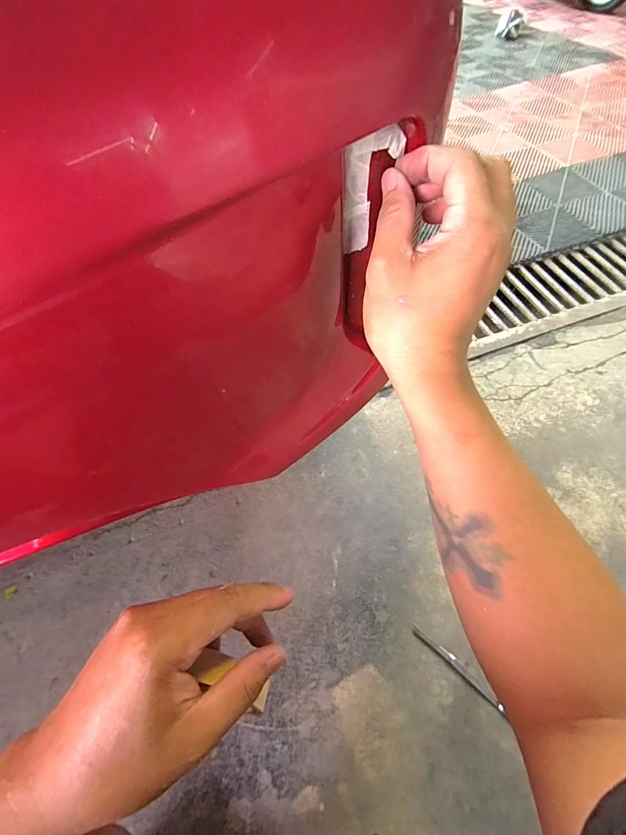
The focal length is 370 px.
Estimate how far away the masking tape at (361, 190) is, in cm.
25.1
